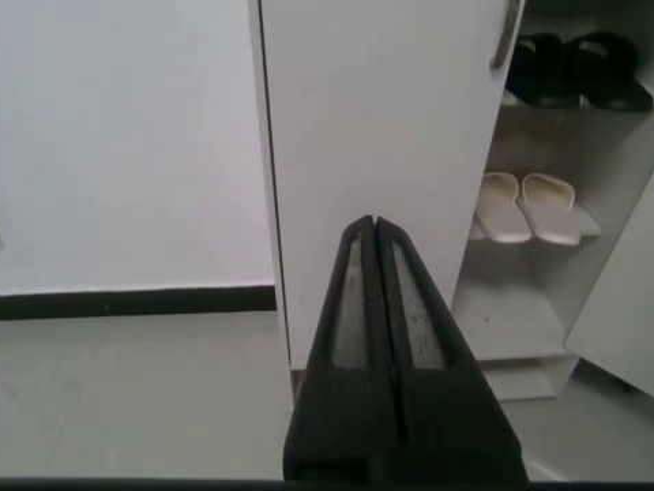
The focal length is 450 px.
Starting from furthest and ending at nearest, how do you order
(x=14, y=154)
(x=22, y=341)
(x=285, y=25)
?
(x=22, y=341) > (x=14, y=154) > (x=285, y=25)

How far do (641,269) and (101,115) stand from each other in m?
0.859

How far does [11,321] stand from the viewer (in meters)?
0.989

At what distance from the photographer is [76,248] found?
894 millimetres

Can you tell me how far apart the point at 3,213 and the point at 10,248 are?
0.281ft

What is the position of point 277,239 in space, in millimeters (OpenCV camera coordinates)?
(-61, -7, 546)

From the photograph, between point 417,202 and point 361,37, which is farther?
point 417,202

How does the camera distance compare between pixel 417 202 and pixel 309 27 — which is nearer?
pixel 309 27

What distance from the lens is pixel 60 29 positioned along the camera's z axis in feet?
2.165

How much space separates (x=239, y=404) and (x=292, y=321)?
0.301 meters

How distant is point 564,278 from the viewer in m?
0.783

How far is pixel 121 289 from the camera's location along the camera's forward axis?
0.961m

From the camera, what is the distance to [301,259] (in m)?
0.577

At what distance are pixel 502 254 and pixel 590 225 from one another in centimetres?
25.8

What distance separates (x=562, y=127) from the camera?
79.0 centimetres

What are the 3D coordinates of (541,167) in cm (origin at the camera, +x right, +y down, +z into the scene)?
(40.5, -14.8, 83.2)

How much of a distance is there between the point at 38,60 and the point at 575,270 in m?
0.921

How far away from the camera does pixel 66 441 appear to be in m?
0.799

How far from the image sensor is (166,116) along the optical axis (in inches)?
29.28

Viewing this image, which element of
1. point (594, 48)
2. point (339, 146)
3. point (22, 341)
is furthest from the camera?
point (22, 341)

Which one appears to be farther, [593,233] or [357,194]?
[593,233]

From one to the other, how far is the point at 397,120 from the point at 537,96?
0.183 m

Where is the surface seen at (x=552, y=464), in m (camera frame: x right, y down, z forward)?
(0.401, 0.390, 0.774)
